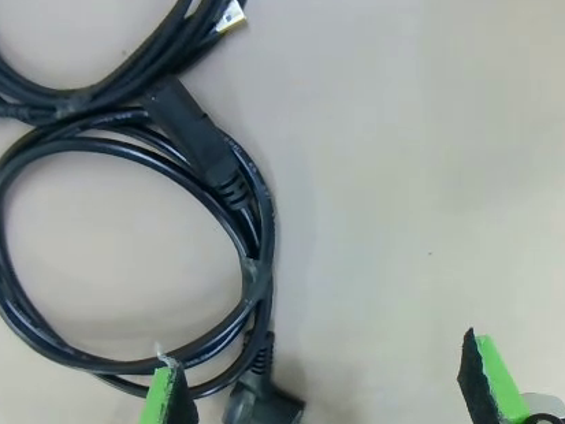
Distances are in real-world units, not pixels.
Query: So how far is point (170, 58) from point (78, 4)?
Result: It comes to 6.1 centimeters.
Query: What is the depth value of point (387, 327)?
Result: Point (387, 327) sits about 23.3 centimeters away.
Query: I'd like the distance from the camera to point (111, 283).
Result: It's 24.1 centimeters away.
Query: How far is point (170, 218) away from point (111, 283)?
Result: Best guess: 5.0 centimeters.
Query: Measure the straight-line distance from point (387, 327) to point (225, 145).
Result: My estimate is 11.8 centimeters.
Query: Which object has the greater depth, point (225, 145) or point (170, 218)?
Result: Point (170, 218) is the more distant one.
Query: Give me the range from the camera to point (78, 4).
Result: Its depth is about 20.2 centimeters.
